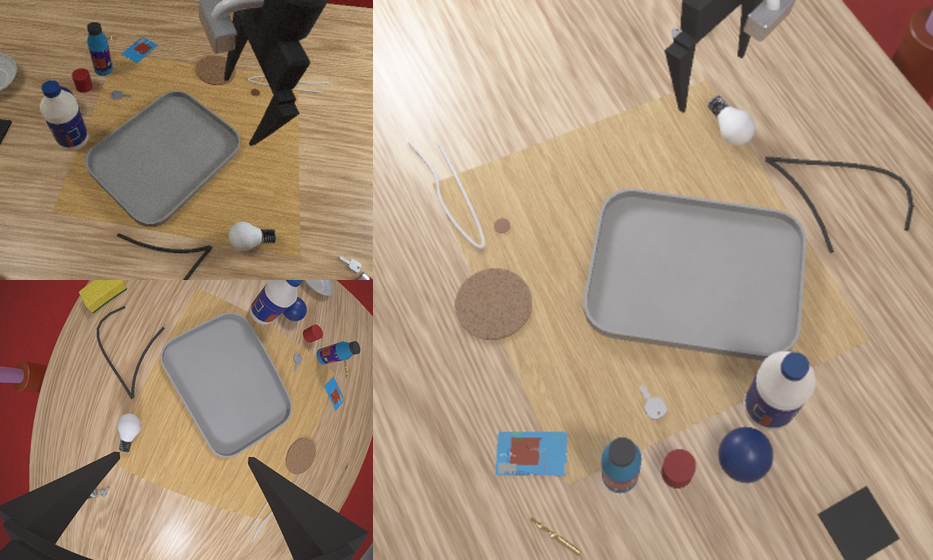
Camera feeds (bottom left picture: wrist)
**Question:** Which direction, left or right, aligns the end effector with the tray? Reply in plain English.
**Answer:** Hmm, right.

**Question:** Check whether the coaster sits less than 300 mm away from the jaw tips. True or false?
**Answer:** false

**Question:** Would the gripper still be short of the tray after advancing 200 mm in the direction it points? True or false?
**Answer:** true

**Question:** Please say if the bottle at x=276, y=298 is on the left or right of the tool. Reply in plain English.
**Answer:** right

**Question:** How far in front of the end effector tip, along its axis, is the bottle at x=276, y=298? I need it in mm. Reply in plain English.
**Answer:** I'd say 166 mm.

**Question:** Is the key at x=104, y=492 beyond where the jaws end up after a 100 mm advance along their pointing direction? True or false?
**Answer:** true

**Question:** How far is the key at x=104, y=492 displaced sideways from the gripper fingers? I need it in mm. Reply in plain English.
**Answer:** Estimate: 224 mm to the left.

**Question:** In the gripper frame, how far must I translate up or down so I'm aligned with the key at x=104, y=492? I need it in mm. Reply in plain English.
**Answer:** Move 207 mm down.

